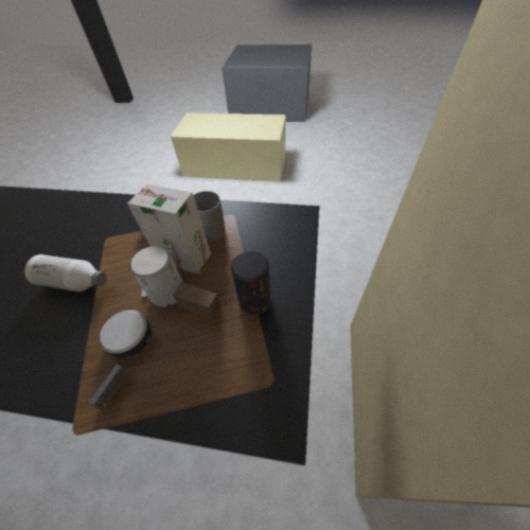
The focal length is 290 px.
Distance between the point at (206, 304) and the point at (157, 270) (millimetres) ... 107
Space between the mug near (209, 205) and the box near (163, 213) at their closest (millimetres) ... 30
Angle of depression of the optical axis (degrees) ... 52
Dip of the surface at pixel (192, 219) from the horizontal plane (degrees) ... 90
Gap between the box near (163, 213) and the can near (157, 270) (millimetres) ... 27
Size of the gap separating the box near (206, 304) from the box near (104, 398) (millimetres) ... 146
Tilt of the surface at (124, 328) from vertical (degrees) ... 90
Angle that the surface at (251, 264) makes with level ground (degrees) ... 0
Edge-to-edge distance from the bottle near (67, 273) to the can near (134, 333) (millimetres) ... 91
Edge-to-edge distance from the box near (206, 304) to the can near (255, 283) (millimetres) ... 36
